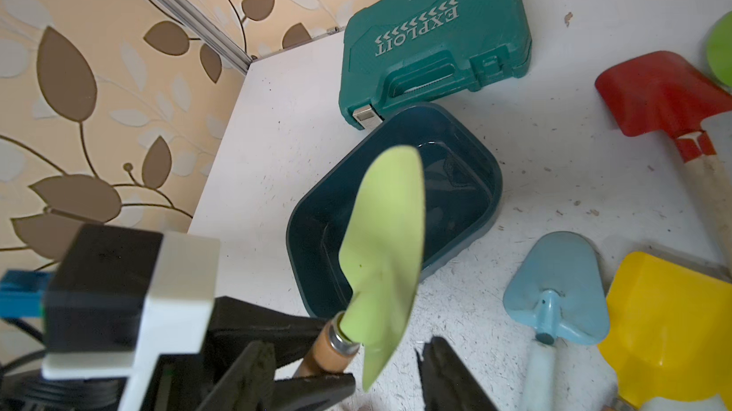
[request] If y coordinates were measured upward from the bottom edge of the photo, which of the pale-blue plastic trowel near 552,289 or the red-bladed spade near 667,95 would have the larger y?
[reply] the red-bladed spade
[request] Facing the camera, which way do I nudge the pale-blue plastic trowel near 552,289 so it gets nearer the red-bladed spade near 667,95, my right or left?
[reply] left
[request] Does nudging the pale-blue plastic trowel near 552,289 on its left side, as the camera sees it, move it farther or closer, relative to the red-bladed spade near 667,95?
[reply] closer
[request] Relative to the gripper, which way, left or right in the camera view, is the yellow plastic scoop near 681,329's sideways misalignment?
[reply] right
